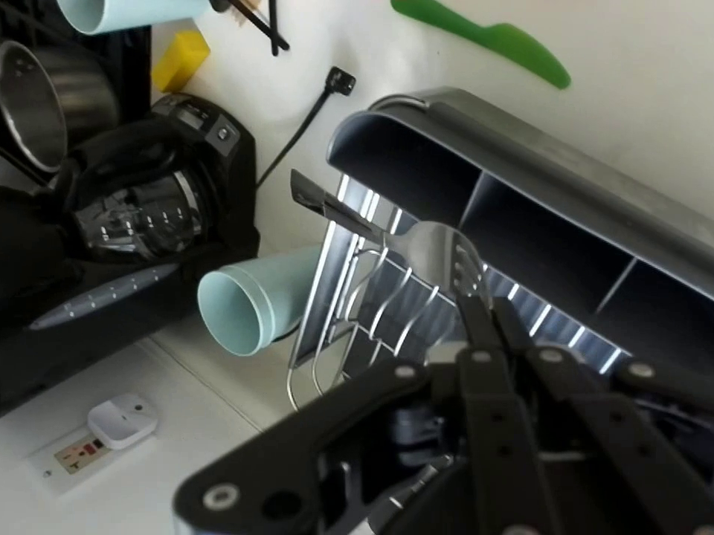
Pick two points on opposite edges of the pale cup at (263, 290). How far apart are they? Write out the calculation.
True size ≈ 8.3 cm
Opposite edges: (256, 258), (276, 340)
Size in the image = √((276 − 256)² + (340 − 258)²) = 84 px
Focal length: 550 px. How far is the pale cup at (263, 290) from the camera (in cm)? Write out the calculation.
Distance from the camera = focal length × true size / size in the image = 550 × 8.3 / 84 = 54.3 cm
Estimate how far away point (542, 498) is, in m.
0.075
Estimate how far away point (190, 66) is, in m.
0.636
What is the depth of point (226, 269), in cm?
51.6
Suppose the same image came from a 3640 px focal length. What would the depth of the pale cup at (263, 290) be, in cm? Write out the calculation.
Distance from the camera = focal length × true size / size in the image = 3640 × 8.3 / 84 = 359.7 cm
